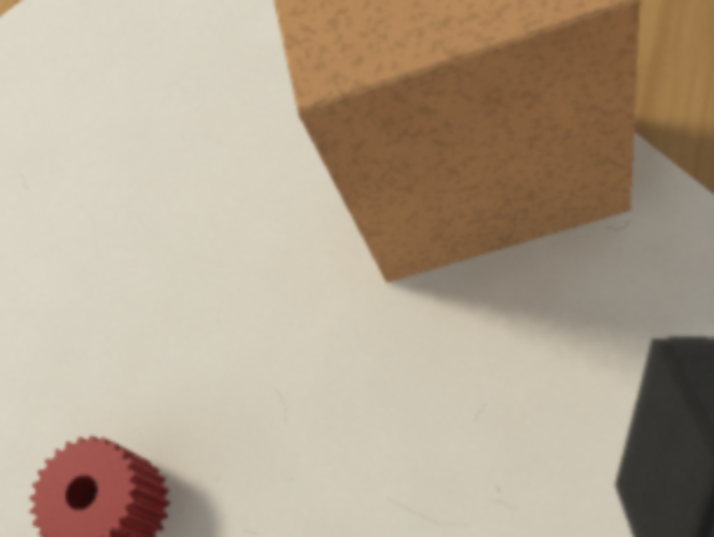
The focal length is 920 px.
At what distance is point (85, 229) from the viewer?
30.8 cm

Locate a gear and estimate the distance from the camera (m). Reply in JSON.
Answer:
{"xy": [115, 510], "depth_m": 0.239}

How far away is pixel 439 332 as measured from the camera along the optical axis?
0.262 m

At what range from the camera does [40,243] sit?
1.018 feet

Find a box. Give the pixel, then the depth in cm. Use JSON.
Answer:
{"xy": [472, 80], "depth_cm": 19.7}

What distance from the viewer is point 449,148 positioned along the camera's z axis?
21.7 centimetres

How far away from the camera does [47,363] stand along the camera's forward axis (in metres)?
0.290

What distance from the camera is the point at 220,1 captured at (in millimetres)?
337
